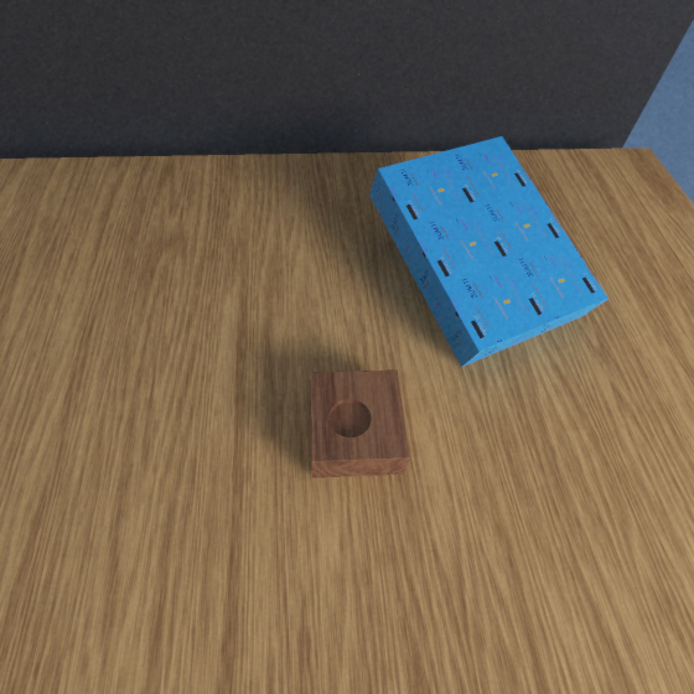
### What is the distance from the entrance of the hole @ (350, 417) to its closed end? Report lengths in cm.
0.7 centimetres

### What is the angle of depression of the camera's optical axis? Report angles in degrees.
55 deg

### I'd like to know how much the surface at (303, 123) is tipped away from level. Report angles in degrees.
90 deg

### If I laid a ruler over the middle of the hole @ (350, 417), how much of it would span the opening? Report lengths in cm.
3.6 centimetres

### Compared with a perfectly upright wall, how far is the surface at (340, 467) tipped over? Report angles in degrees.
0 deg

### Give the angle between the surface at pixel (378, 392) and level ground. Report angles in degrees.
0 deg

